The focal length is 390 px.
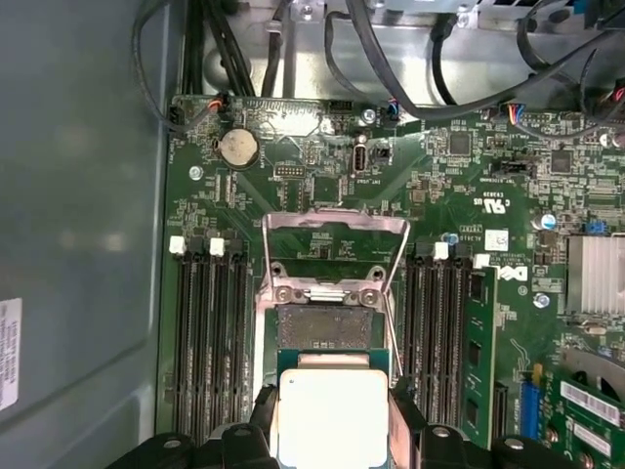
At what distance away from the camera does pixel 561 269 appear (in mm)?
217

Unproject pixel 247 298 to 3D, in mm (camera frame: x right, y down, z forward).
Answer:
(-35, 32, 212)

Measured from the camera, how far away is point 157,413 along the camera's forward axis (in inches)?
8.30

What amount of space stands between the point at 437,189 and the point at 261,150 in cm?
10.1

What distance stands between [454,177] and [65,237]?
0.189 m

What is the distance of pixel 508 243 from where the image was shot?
0.217 metres

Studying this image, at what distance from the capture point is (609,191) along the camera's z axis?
218 millimetres

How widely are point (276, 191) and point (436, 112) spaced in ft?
0.314

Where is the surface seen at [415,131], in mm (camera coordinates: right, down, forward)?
(59, -61, 217)

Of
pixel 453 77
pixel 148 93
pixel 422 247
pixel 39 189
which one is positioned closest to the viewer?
pixel 39 189

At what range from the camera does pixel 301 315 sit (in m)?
0.207

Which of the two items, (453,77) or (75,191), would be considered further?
(453,77)

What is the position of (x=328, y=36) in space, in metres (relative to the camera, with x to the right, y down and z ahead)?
(0.008, -0.090, 0.170)

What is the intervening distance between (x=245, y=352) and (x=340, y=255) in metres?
0.074

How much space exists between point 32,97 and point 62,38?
1.08 inches

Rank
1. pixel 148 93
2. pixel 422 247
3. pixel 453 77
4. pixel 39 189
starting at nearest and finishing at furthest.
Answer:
pixel 39 189, pixel 148 93, pixel 422 247, pixel 453 77

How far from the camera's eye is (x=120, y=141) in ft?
0.546

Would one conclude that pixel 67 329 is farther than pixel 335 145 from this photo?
No

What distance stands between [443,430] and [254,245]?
13.6cm

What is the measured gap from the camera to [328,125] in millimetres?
216

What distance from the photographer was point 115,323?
168mm

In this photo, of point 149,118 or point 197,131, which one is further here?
point 197,131

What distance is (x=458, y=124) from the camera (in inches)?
8.57
